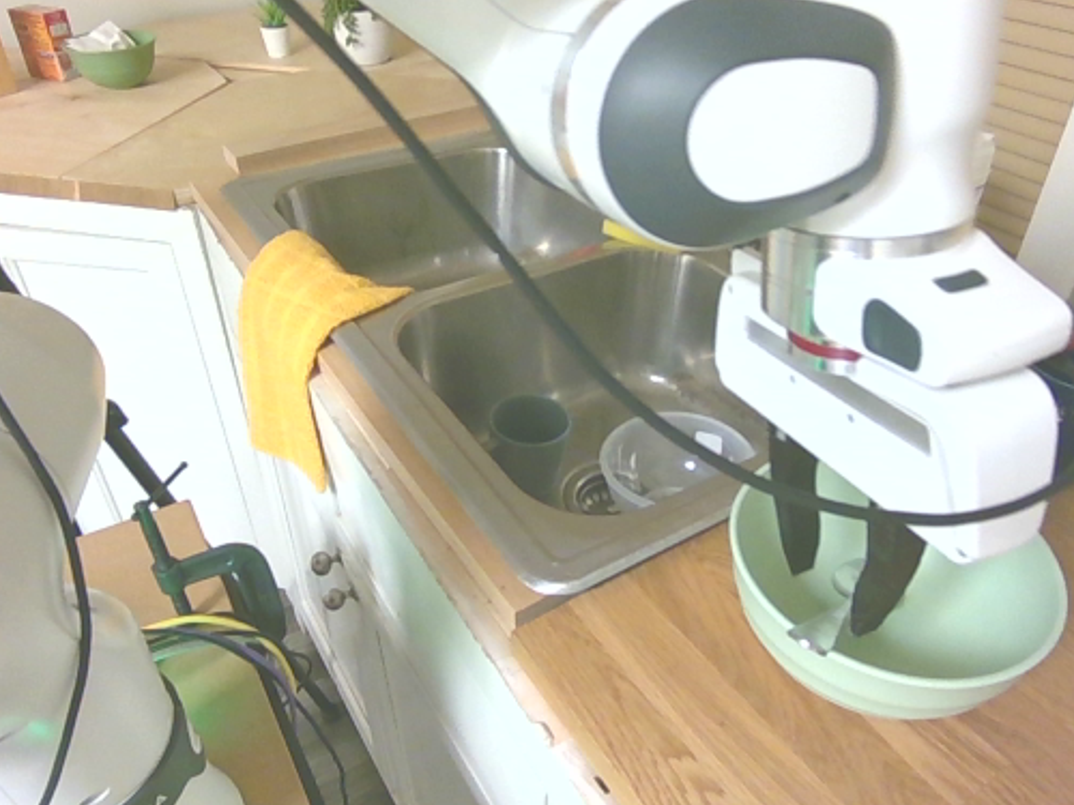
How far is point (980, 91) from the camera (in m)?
0.315
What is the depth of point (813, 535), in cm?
49.1
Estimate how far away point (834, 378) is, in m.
0.398
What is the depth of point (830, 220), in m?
0.339
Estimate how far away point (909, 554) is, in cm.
40.5
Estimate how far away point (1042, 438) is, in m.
0.324
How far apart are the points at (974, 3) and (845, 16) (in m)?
0.060
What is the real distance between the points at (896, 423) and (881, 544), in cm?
7.1
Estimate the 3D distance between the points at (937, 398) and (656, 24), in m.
0.173
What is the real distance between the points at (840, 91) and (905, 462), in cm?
16.3
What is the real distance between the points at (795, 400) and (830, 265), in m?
0.101
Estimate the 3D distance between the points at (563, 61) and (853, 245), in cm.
13.6
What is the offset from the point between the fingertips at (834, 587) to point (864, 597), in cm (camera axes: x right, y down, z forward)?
-0.1, -0.5, -4.5
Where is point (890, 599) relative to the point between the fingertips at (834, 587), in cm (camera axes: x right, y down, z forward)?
1.2, -0.4, -4.6
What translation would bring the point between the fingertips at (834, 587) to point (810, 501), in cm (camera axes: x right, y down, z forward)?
-1.0, -4.7, 0.9
